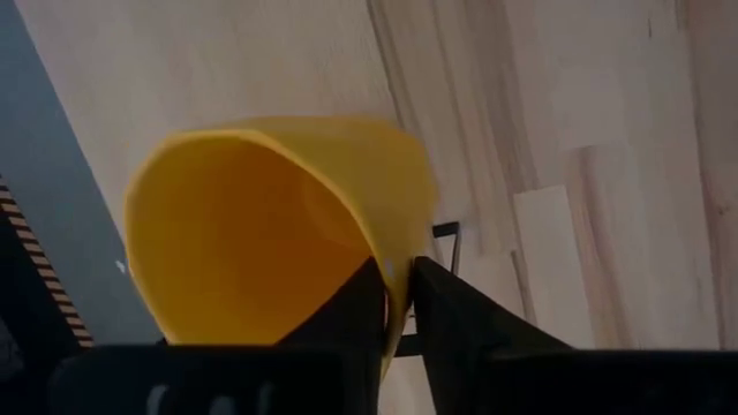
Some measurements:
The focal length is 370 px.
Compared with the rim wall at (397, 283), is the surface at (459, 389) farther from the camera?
Nope
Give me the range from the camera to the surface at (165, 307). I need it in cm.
13.1 cm
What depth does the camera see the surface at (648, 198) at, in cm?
29.5 cm
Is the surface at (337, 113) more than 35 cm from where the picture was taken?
Nope
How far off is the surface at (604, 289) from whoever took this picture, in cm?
32.3 cm
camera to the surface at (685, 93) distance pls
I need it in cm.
27.1 cm
